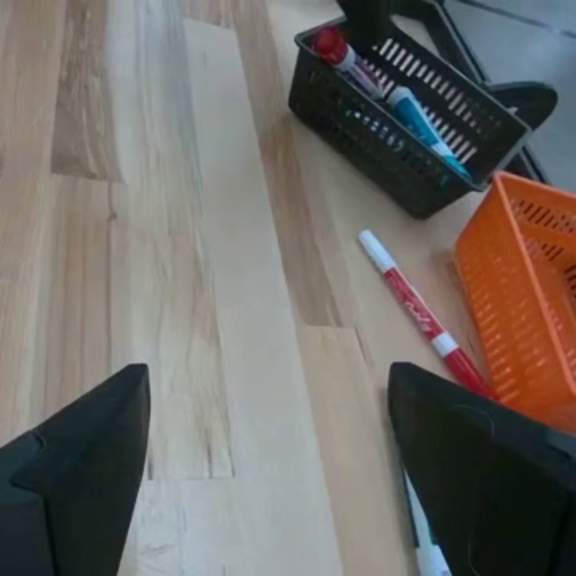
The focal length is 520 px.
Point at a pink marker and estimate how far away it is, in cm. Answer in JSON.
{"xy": [333, 48], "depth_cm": 34.0}
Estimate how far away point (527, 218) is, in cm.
34.5
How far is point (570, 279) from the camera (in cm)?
36.5
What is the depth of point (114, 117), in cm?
32.1
